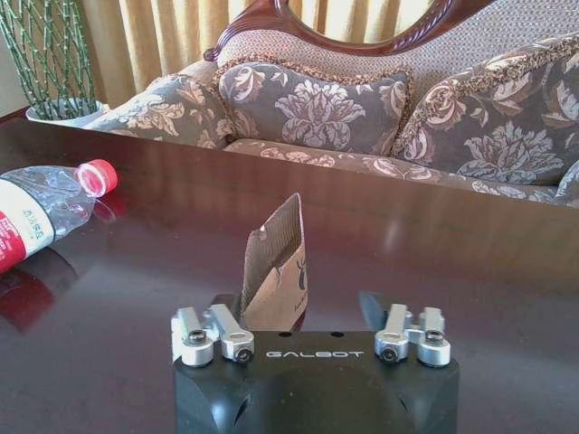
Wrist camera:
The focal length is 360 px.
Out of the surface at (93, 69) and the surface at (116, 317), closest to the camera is the surface at (116, 317).
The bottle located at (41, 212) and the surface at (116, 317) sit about 10 centimeters from each other.
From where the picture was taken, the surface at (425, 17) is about 128 centimeters away.
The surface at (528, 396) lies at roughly 21 centimeters from the camera.
